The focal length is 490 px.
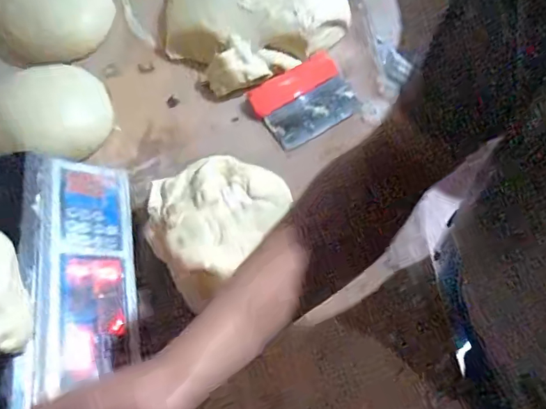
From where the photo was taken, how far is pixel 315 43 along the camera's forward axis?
0.74m

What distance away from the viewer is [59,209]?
0.58m

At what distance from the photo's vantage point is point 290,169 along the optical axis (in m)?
0.69

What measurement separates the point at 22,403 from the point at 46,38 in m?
0.60

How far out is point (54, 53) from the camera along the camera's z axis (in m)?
0.85

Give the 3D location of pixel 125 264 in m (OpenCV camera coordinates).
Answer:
(-0.181, 0.074, 0.608)

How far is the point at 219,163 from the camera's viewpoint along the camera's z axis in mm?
626

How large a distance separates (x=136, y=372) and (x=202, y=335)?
0.04 m

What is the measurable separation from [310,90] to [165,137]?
225mm

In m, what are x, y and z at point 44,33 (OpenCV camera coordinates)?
(-0.381, -0.286, 0.830)

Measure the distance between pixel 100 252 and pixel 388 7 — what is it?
5.381ft

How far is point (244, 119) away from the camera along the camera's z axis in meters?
0.71

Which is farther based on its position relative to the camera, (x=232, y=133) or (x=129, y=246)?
(x=232, y=133)

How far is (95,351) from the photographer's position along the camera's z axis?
0.54 metres

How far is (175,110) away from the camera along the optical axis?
2.463 feet

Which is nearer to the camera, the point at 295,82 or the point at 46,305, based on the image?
the point at 46,305

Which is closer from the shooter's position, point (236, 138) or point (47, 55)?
point (236, 138)

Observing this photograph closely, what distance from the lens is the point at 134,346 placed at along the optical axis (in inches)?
22.07

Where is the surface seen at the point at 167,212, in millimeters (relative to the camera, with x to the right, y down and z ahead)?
(-127, 10, 597)

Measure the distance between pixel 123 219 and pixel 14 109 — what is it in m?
0.23

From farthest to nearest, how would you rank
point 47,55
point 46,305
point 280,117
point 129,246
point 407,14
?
point 407,14 → point 47,55 → point 280,117 → point 129,246 → point 46,305

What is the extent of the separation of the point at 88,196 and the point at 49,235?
0.240ft

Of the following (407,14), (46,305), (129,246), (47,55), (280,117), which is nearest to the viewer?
(46,305)
